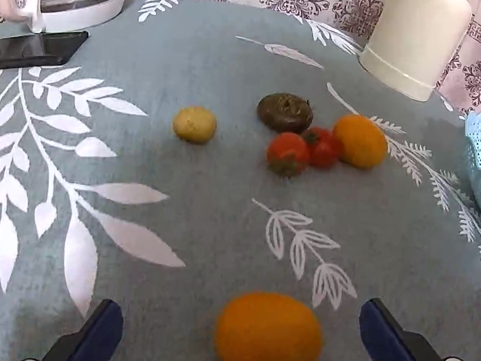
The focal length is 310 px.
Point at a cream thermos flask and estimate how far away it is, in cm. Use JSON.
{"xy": [425, 19], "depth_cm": 28.2}
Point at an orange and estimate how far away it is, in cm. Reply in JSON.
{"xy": [267, 336], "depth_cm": 10.1}
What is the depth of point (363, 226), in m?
0.183
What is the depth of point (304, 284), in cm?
14.9
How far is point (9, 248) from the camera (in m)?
0.123
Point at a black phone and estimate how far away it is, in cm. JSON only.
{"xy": [30, 50], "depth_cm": 22.9}
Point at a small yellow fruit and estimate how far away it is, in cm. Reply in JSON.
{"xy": [192, 124], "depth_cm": 18.6}
